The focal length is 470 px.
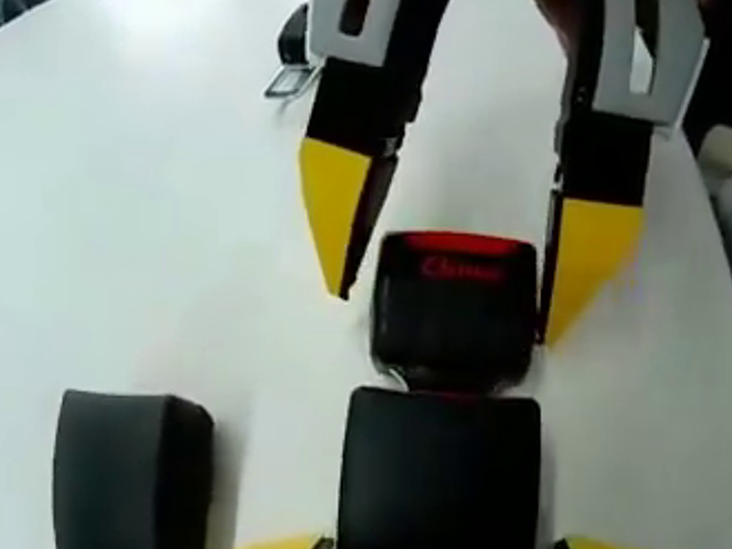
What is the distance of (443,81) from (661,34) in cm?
15.0

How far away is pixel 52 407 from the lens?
16.1 centimetres

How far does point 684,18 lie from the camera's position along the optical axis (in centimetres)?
8.4

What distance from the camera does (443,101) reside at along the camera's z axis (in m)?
0.22

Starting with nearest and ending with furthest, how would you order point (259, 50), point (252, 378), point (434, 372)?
1. point (434, 372)
2. point (252, 378)
3. point (259, 50)

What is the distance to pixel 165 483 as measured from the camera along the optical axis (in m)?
0.11

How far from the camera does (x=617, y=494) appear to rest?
0.12 meters

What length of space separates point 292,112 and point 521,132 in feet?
0.37

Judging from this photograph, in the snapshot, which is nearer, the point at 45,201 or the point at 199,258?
the point at 199,258

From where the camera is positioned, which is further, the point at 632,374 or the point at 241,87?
the point at 241,87

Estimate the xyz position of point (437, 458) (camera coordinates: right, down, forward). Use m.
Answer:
(0.016, 0.042, 0.102)

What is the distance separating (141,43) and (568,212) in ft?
1.20

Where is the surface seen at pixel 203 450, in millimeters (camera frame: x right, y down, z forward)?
(-51, 52, 132)

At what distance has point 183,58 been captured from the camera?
28.9cm

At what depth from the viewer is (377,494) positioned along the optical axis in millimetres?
100

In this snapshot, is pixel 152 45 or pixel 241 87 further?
pixel 152 45

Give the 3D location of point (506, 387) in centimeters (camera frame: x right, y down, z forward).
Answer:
(4.1, 3.3, 13.1)

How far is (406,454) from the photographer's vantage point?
0.10 metres

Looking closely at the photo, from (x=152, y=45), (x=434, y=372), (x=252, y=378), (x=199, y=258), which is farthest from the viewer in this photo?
(x=152, y=45)

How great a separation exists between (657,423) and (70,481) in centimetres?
18.7

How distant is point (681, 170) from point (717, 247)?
1.77 inches

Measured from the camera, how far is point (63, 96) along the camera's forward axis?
0.31m

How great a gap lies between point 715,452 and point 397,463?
0.11m
